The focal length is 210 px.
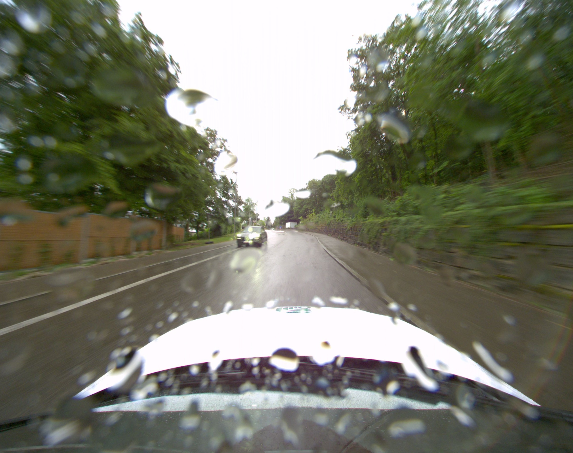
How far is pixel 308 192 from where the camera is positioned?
78.7 meters

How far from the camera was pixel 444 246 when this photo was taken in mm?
6440

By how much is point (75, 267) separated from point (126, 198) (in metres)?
6.86

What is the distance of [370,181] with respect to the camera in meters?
29.9

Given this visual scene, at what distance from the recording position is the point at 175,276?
679 centimetres

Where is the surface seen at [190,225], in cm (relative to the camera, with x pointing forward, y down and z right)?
(3329, 12, -1553)

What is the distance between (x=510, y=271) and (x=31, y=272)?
12.2 meters

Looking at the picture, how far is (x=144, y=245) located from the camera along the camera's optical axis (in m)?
11.6

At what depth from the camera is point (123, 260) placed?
936 cm

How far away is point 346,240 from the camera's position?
20435mm

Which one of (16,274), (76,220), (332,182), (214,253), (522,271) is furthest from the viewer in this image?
(332,182)

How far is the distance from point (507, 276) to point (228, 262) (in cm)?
874

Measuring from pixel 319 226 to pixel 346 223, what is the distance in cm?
2545

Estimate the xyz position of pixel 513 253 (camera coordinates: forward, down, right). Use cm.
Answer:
(439, 58, 456)

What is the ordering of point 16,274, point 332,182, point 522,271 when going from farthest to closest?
1. point 332,182
2. point 16,274
3. point 522,271

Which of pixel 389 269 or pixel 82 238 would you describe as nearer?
pixel 389 269

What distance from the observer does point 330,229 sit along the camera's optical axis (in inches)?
1388

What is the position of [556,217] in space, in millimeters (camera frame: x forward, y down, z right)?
(3851, -138, 4777)

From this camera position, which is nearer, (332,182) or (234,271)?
(234,271)

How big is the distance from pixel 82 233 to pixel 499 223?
13.0 metres

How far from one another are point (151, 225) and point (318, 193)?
70689 mm

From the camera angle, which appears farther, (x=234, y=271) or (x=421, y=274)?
(x=234, y=271)

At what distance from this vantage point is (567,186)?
190 inches
